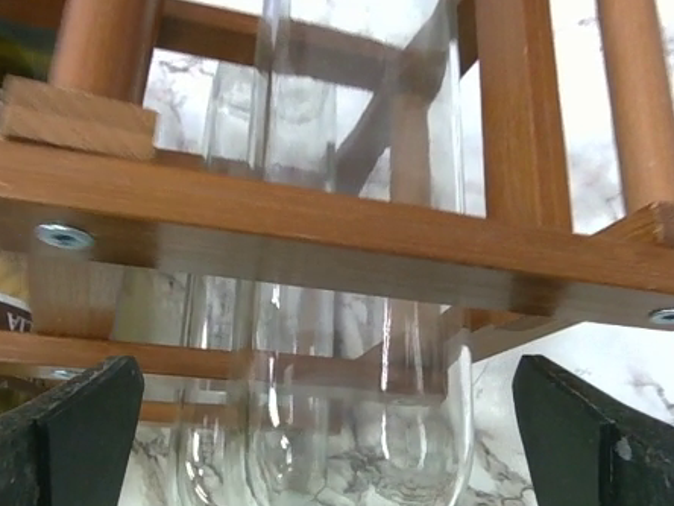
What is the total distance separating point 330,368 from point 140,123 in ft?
0.245

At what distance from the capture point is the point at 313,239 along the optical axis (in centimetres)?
9.5

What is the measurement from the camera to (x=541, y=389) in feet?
0.420

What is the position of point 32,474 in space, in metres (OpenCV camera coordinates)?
(-0.046, 0.034, 0.099)

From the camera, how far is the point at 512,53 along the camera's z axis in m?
0.144

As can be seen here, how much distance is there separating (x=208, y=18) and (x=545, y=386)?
0.168m

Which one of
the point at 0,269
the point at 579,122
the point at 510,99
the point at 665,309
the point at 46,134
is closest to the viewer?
the point at 46,134

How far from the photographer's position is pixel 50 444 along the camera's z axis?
10.4 centimetres

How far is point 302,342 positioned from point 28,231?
72mm

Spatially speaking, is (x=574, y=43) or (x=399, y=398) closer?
(x=399, y=398)

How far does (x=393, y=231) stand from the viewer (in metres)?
0.099

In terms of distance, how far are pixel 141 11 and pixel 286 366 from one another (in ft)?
0.264

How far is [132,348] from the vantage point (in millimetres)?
184

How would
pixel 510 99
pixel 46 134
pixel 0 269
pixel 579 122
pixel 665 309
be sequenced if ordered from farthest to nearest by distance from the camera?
pixel 579 122 > pixel 0 269 > pixel 510 99 > pixel 665 309 > pixel 46 134

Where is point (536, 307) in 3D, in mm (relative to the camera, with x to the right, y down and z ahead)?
(36, 10, 117)

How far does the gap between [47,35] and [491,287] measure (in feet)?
0.683

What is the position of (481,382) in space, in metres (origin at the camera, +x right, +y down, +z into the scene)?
(0.064, 0.057, 0.287)

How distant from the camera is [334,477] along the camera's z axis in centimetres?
15.2

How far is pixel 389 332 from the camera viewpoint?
0.149 metres

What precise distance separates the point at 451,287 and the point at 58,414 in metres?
0.068

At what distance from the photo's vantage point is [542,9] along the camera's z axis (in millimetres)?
148

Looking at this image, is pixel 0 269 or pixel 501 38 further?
pixel 0 269

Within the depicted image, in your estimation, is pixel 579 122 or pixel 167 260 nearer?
pixel 167 260
